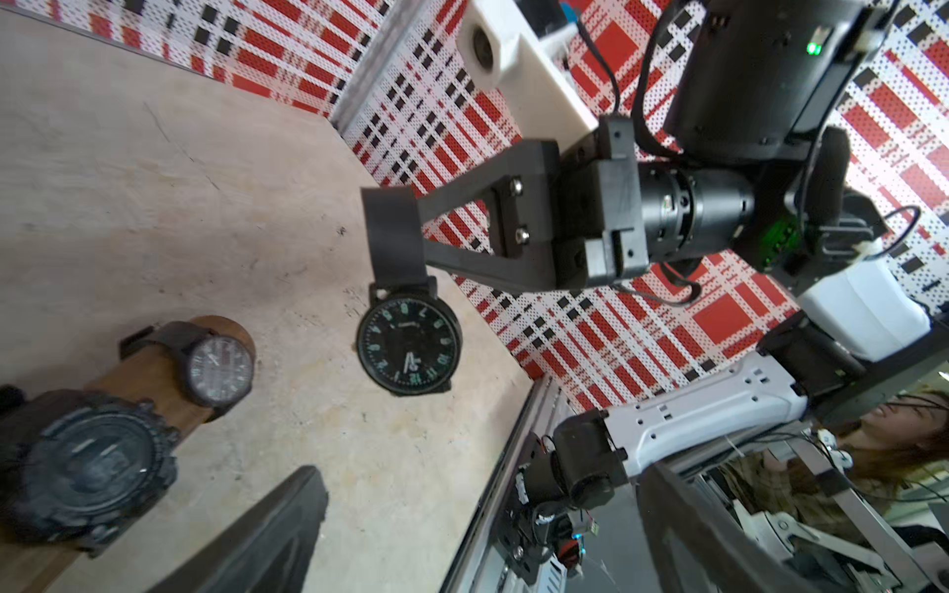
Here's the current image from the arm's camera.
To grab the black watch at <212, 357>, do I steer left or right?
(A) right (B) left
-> (B) left
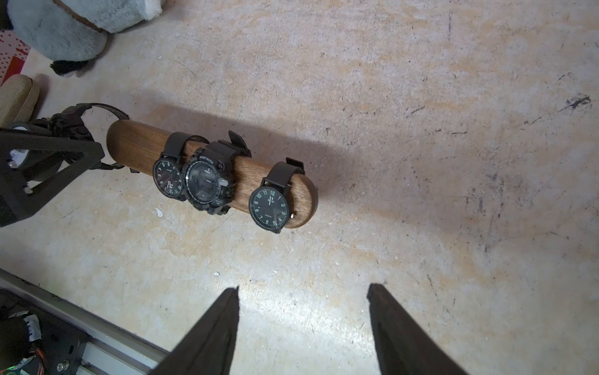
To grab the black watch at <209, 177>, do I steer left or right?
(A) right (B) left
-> (B) left
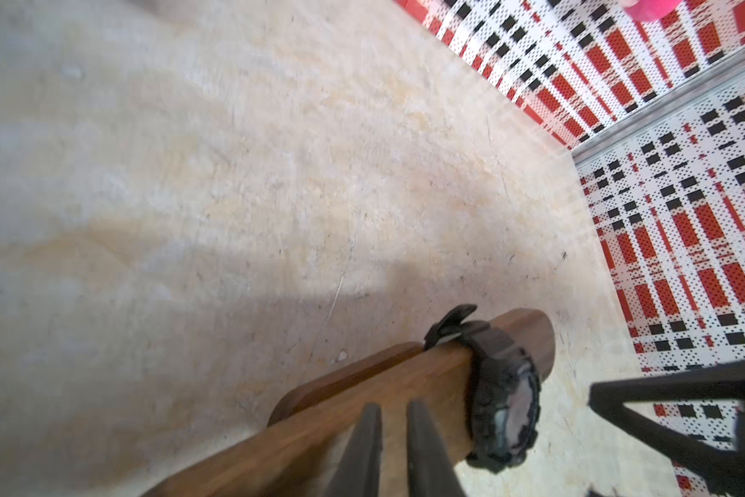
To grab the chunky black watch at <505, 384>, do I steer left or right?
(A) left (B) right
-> (B) right
